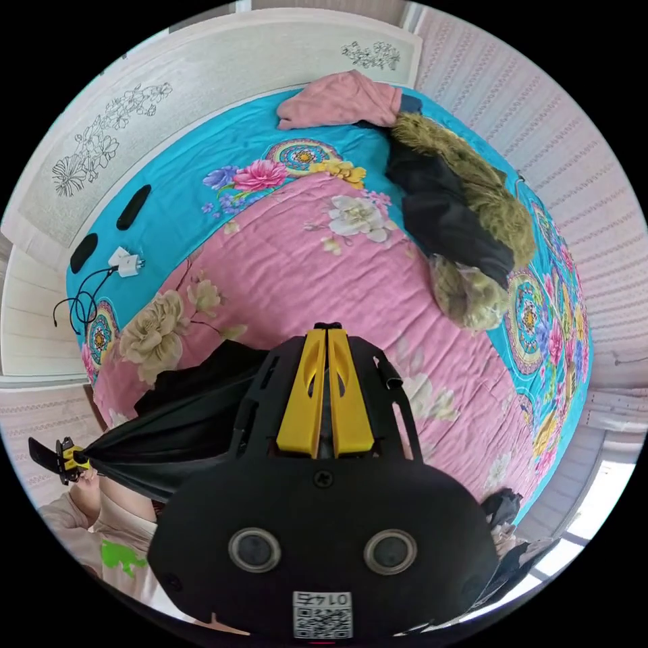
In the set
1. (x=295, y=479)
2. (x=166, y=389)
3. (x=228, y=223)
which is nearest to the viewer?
(x=295, y=479)

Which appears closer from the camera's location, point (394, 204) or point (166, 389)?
point (166, 389)

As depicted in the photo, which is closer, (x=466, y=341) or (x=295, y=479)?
(x=295, y=479)

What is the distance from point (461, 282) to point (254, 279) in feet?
1.364

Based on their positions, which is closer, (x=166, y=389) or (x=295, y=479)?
(x=295, y=479)

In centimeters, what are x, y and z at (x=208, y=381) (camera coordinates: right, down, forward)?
(-20.9, 9.3, 30.7)

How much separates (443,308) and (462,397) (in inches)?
8.46

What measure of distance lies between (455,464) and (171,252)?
2.906 ft

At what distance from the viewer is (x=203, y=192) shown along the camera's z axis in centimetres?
36.1

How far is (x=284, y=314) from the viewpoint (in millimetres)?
342

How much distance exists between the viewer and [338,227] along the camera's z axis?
36.9 centimetres

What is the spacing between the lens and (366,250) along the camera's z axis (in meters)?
0.369

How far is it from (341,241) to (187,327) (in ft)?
1.194

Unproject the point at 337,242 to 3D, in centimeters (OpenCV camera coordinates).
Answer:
(3.1, -18.1, 36.4)

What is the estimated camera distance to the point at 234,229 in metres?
0.355

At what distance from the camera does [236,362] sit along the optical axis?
309mm

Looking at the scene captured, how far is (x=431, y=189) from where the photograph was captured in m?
0.313

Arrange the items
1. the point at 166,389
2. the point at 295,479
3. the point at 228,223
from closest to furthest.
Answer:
1. the point at 295,479
2. the point at 166,389
3. the point at 228,223

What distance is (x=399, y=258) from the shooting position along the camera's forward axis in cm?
37.5

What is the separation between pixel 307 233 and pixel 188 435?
0.472 metres

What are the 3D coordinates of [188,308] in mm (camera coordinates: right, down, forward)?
(-276, -48, 335)

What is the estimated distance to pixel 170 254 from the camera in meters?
0.345

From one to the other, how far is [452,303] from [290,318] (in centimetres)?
33.0
